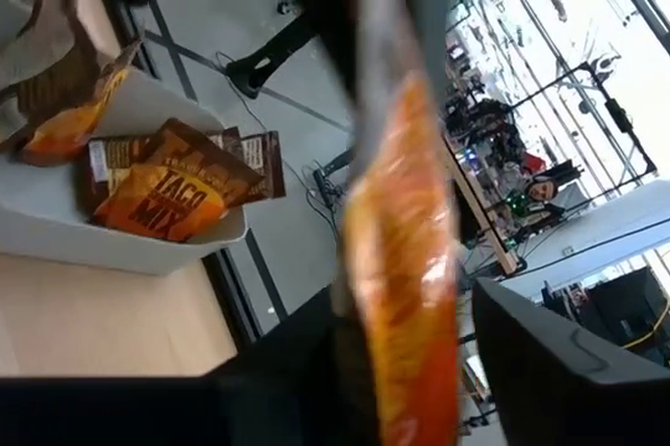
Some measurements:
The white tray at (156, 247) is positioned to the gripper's left.
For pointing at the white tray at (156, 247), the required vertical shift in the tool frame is down.
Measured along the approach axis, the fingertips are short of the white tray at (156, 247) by 16.9 centimetres.
